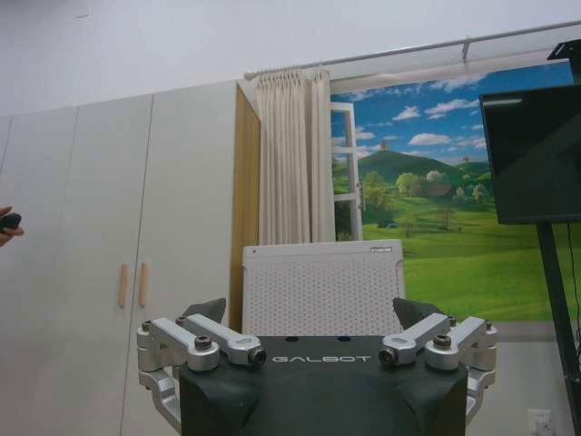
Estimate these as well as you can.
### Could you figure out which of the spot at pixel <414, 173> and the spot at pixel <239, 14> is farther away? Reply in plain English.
Of the spot at pixel <414, 173> and the spot at pixel <239, 14>, the more remote from the camera is the spot at pixel <239, 14>.

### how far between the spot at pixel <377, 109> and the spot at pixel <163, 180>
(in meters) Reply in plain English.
Taking depth into account, the spot at pixel <377, 109> and the spot at pixel <163, 180> are 1.15 metres apart.

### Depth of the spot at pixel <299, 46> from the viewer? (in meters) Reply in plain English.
The spot at pixel <299, 46> appears at a camera distance of 2.10 metres.

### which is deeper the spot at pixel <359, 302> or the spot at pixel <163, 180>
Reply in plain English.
Looking at the spot at pixel <359, 302> and the spot at pixel <163, 180>, the one further back is the spot at pixel <163, 180>.

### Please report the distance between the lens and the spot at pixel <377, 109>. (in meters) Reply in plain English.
The range from the camera to the spot at pixel <377, 109> is 1.88 metres.

